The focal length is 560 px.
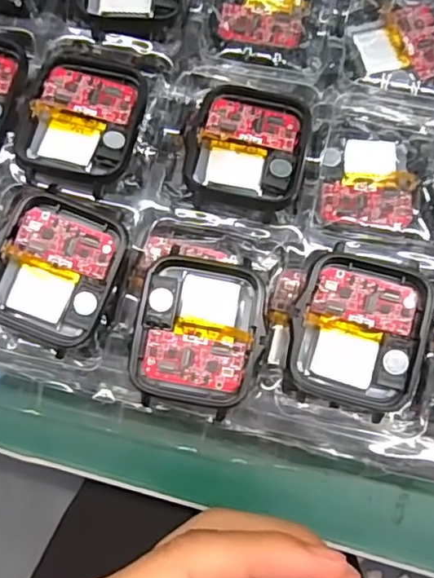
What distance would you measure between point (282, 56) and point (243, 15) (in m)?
0.027

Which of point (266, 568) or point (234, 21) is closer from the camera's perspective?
point (266, 568)

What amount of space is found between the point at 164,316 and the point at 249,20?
118mm

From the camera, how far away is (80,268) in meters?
0.176

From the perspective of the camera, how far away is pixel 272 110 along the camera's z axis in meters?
0.192

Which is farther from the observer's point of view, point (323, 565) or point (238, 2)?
point (238, 2)

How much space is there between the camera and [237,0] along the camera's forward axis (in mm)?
212

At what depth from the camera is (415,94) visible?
20.0 cm

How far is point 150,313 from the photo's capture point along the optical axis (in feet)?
0.564

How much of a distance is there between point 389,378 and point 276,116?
9.3 centimetres

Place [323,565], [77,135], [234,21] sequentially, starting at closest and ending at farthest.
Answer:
[323,565]
[77,135]
[234,21]

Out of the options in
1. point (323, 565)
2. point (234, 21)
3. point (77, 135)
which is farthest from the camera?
point (234, 21)

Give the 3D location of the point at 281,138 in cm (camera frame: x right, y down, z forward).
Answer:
(2.1, -5.0, 18.8)

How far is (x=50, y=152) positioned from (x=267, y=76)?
8.0 centimetres

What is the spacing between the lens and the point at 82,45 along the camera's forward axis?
0.188 metres

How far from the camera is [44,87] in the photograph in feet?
0.601

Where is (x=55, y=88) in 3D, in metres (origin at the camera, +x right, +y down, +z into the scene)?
(-0.054, -0.067, 0.184)

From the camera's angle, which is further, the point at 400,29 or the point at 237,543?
the point at 400,29

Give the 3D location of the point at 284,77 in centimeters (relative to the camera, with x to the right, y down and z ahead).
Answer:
(2.3, -7.5, 19.8)

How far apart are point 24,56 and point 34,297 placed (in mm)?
86

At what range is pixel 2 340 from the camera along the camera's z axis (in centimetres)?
17.8

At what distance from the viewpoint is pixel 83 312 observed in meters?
0.174

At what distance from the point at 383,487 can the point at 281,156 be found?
0.131 meters
